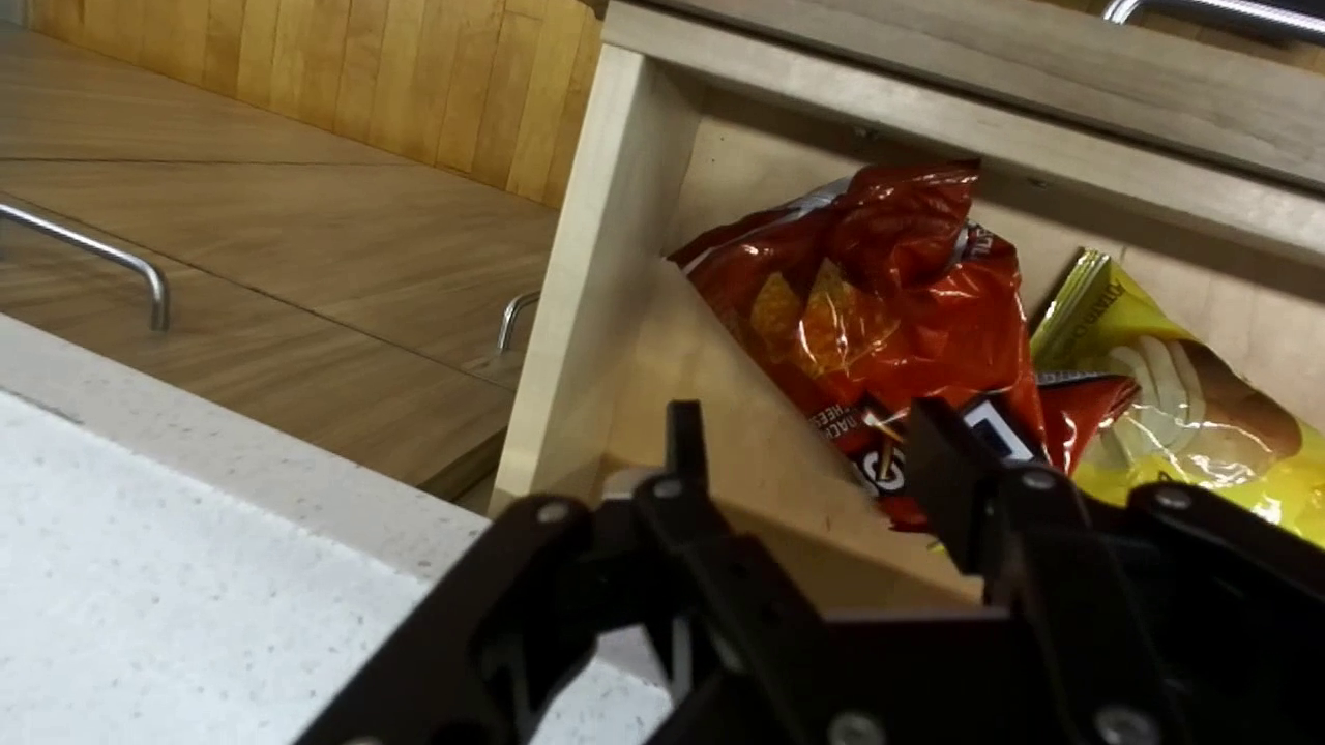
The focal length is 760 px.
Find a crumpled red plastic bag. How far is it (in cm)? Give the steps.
Pixel: (891, 311)
Endpoints: (784, 393), (1015, 251)
Apparent size = √((1015 − 784)² + (393 − 251)²) = 271 px
Real size ≈ 8.3 cm
Distance from the camera = focal length × real size / apparent size = 760 × 8.3 / 271 = 23.3 cm
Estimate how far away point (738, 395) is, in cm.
33.7
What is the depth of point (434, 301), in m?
0.496
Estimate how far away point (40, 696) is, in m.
0.235
